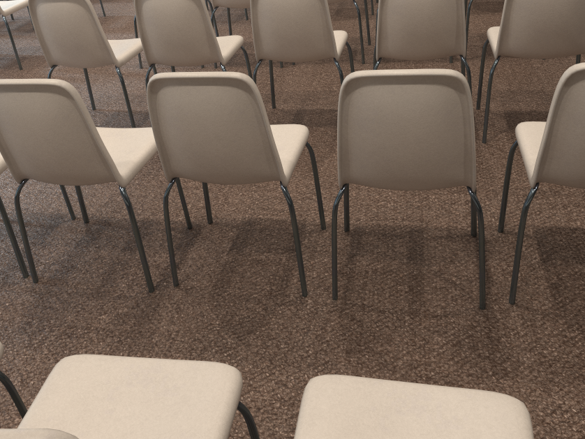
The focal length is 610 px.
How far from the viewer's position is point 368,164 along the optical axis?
75.0 inches

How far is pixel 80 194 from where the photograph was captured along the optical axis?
2.74m

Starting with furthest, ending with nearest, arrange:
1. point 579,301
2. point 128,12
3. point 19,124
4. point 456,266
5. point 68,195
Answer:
1. point 128,12
2. point 68,195
3. point 456,266
4. point 579,301
5. point 19,124

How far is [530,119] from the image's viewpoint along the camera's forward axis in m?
3.28

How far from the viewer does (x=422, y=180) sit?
1912 millimetres

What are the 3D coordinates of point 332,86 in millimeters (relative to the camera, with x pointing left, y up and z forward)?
(-263, 860, 3918)

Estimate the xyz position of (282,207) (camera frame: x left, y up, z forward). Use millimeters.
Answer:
(46, 56, 2792)

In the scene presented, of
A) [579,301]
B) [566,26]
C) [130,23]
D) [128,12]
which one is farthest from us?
[128,12]

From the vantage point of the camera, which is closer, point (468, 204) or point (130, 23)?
point (468, 204)

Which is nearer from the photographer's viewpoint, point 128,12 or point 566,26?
point 566,26

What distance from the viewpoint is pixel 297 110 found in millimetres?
3656

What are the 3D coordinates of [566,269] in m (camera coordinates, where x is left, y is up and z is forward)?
(-0.99, -0.18, 2.29)

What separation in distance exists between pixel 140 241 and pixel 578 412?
149 cm

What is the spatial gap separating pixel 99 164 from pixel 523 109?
2380mm

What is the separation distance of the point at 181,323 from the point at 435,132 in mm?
1119

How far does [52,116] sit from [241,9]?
420 cm

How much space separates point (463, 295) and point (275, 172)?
799 millimetres

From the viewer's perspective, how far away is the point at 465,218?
2.60 m

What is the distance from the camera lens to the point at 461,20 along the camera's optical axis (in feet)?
9.16

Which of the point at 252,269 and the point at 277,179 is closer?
the point at 277,179

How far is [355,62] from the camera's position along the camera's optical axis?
4256 mm

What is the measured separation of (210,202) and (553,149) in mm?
1577

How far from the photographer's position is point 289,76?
13.6 feet
